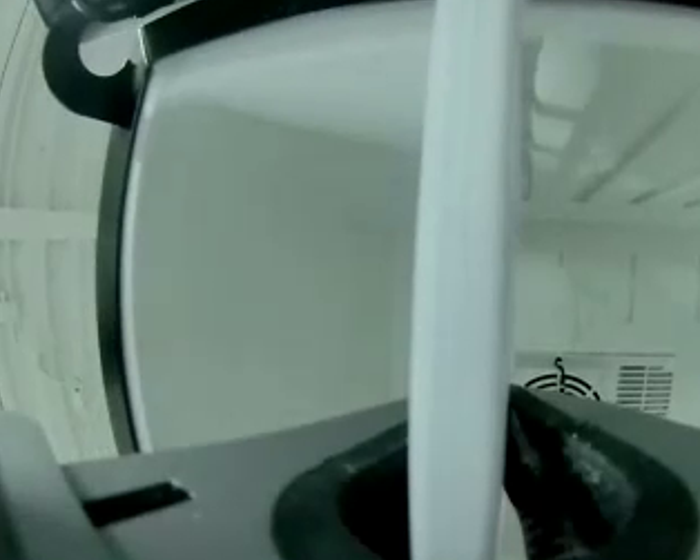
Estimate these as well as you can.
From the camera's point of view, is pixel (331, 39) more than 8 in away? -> No
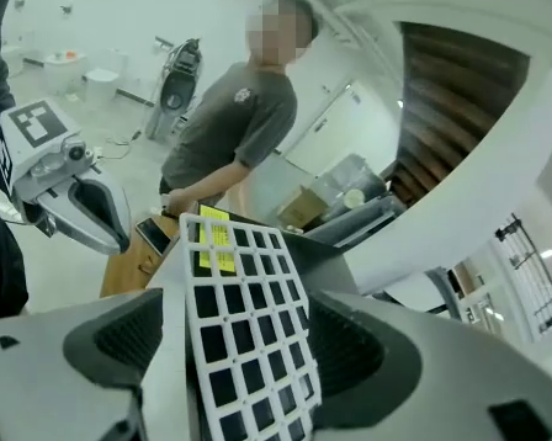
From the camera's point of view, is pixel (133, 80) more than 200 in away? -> No
